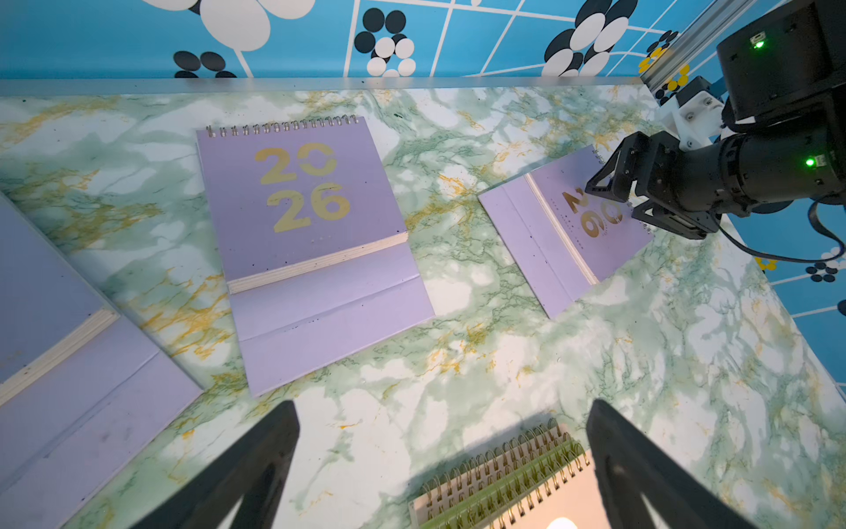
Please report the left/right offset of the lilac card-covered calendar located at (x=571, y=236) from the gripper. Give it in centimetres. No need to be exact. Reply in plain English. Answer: Taken left-right from the claw, the lilac card-covered calendar located at (x=571, y=236) is located 17 cm to the right.
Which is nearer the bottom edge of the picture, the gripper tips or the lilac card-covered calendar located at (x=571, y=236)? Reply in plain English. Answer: The gripper tips are nearer the bottom of the picture than the lilac card-covered calendar located at (x=571, y=236).
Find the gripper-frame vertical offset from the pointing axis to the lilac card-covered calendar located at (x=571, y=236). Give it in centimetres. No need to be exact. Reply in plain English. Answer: The gripper's vertical error to the lilac card-covered calendar located at (x=571, y=236), expressed in its own frame, is 7 cm down.
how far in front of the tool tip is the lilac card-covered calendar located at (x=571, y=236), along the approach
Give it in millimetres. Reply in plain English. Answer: The fingertips would draw level with the lilac card-covered calendar located at (x=571, y=236) after a forward move of 277 mm.
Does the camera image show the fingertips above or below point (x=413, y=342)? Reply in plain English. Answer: In the camera image, the fingertips are below point (x=413, y=342).
